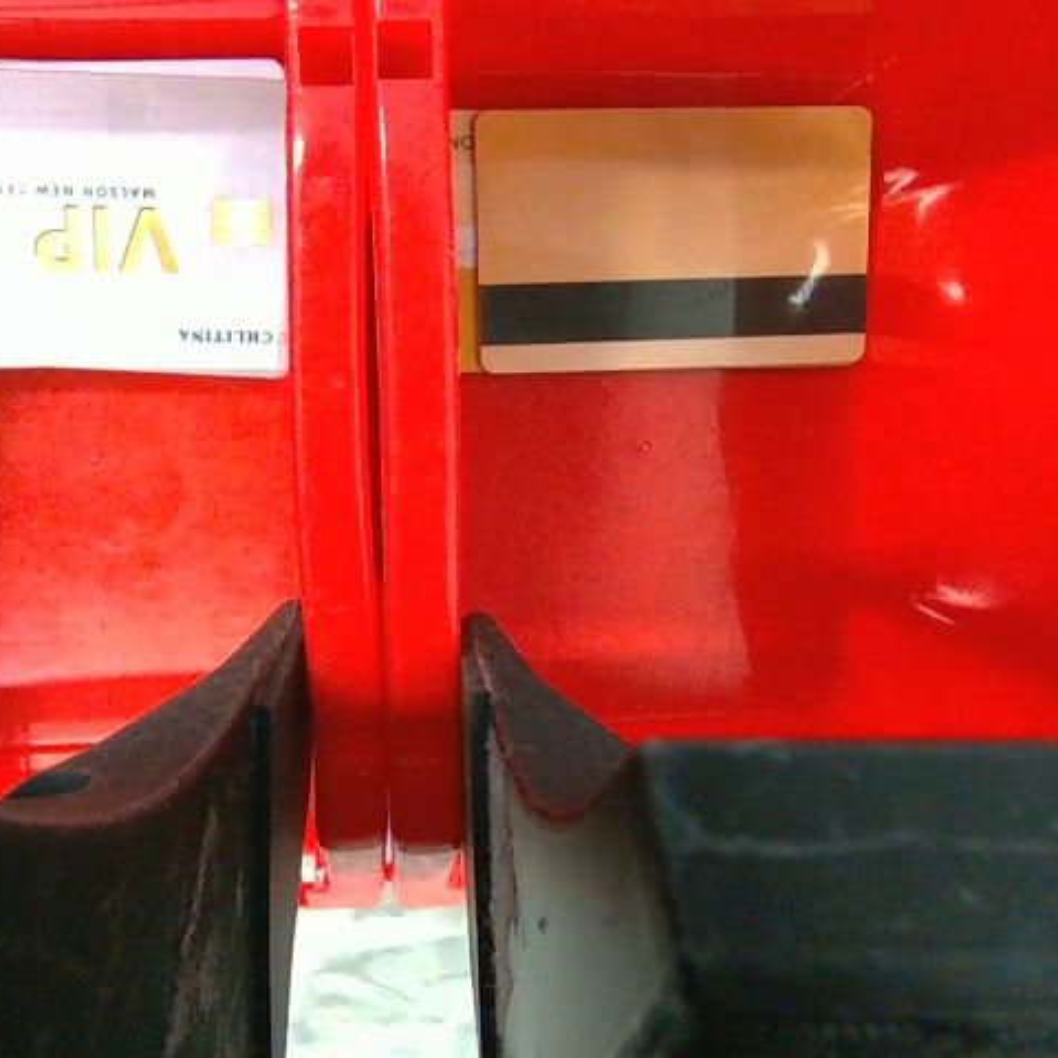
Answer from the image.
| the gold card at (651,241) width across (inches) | 2.1 |
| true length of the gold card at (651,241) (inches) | 3.3 |
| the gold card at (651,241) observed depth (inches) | 7.3 |
